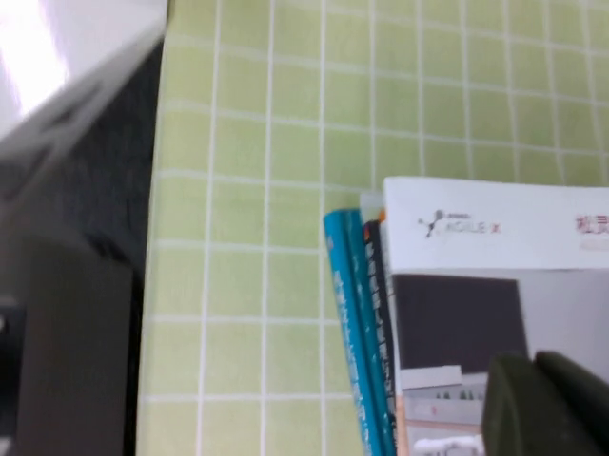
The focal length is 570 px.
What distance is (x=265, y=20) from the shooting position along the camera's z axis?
1.440 feet

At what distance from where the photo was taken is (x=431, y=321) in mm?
311

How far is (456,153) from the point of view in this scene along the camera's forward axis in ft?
1.468

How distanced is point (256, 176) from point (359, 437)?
0.191 metres

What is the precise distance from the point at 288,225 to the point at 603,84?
30.9 centimetres

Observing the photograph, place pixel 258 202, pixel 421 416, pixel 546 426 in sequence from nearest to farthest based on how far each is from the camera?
pixel 546 426 < pixel 421 416 < pixel 258 202

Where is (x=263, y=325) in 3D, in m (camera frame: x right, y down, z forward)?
(-0.022, 0.061, 0.384)

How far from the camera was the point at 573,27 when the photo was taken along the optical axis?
50.3 centimetres

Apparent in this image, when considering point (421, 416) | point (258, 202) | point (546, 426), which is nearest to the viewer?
point (546, 426)

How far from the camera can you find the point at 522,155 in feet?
1.509

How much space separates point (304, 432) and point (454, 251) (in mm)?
153

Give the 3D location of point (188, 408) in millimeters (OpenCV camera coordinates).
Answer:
(-67, 109, 360)

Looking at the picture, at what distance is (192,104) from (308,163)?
0.093 metres

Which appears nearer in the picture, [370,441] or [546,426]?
[546,426]

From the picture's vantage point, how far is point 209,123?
0.410 m

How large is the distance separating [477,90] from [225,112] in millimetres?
205

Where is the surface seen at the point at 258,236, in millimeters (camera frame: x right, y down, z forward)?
(-27, 1, 398)

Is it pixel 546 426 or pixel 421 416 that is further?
pixel 421 416

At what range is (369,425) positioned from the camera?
33.3cm

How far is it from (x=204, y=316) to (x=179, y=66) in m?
0.181

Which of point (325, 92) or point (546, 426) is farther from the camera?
point (325, 92)

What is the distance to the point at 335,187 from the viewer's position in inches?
16.53

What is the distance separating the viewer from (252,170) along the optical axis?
40.9 centimetres
